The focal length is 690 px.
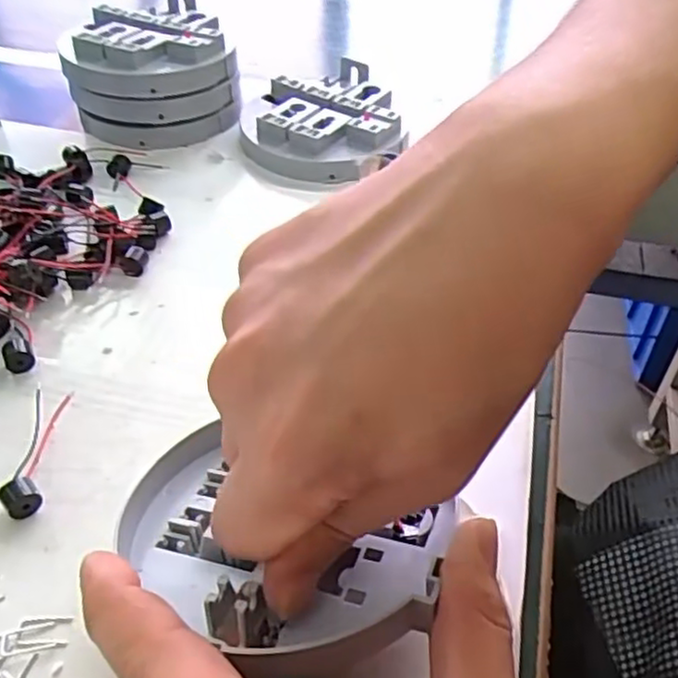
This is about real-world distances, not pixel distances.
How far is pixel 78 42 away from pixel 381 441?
0.36m

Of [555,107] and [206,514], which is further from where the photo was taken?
[206,514]

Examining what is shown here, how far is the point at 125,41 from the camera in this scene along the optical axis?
0.40m

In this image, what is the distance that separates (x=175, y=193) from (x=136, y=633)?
0.903 feet

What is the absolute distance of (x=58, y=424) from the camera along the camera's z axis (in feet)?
0.92

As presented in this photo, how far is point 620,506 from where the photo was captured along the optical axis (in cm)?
37.2

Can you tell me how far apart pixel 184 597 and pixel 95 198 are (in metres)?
0.26

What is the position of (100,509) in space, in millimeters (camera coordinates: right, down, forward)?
(-85, 61, 250)

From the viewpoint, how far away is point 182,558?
0.22 m

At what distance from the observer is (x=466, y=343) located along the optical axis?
157mm

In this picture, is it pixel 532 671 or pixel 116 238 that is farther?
pixel 116 238

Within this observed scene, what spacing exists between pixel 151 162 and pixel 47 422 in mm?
194

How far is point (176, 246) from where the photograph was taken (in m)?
0.36

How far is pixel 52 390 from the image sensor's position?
0.29 meters

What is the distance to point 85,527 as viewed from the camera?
246mm

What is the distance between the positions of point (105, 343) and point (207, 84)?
192 millimetres

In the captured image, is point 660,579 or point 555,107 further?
point 660,579

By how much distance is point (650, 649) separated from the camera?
1.040 feet

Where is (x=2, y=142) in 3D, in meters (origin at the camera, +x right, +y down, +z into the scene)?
(-0.214, -0.125, 0.450)

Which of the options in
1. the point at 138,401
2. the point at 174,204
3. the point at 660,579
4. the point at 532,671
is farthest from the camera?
the point at 174,204

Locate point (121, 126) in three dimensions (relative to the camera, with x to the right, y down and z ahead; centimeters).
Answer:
(-13.0, -12.8, 42.2)

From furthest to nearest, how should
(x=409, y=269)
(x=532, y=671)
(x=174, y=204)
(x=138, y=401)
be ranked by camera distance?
(x=174, y=204), (x=138, y=401), (x=532, y=671), (x=409, y=269)
